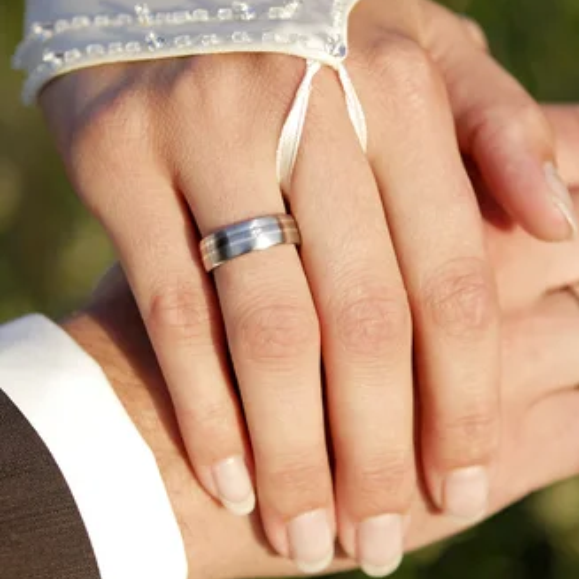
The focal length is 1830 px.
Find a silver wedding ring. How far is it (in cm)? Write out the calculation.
Position in the image: (248, 238)
Edges: (200, 254), (296, 223)
Span in the image = √((296 − 200)² + (254 − 223)²) = 101 px
Real span ≈ 1.9 cm
Distance from the camera = focal length × real span ÷ span in the image = 1830 × 1.9 ÷ 101 = 34.4 cm
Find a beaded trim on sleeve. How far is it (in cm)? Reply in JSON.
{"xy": [204, 25], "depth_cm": 36.9}
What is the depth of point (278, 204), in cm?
35.1
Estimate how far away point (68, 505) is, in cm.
33.0
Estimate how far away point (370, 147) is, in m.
0.36
